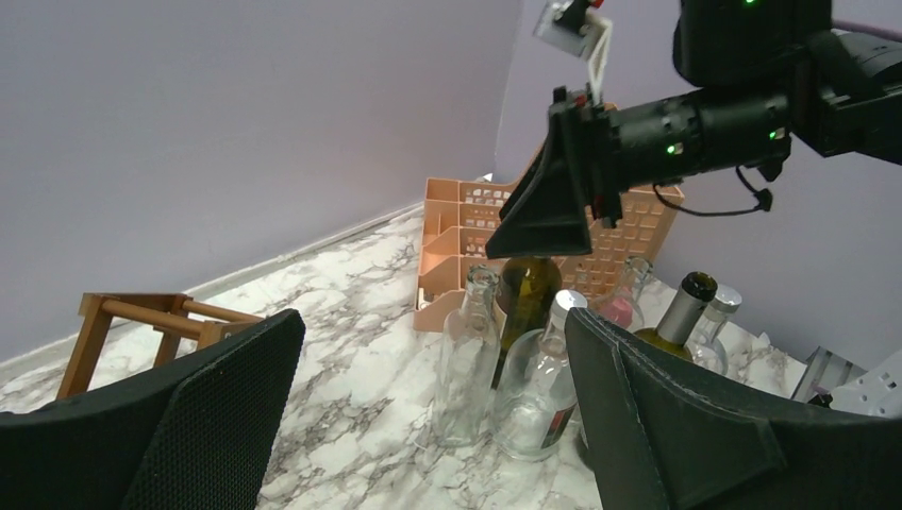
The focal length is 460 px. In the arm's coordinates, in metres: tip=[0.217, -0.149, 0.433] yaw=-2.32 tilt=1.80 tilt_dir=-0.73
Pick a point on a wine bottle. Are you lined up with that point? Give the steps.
Wine bottle: pixel (531, 282)
Where the gripper would land if lowered vertically: below the image
Gap right in the image ≈ 0.123 m
Gap up in the image ≈ 0.299 m
Image right, in the arm's axes = (cos(yaw), sin(yaw)) = (cos(-2.32), sin(-2.32)) = (-0.681, -0.732)
Image up, in the arm's axes = (-sin(yaw), cos(yaw)) = (0.732, -0.681)
Move = gap right * image right + gap up * image up = 0.123 * (-0.681, -0.732) + 0.299 * (0.732, -0.681) = (0.135, -0.294) m
New position = tip + move = (0.217, -0.149) + (0.135, -0.294) = (0.352, -0.443) m
Length of the move = sqrt(0.135^2 + (-0.294)^2) = 0.324 m
Lined up (within 0.02 m)? 0.324 >= 0.02, so no
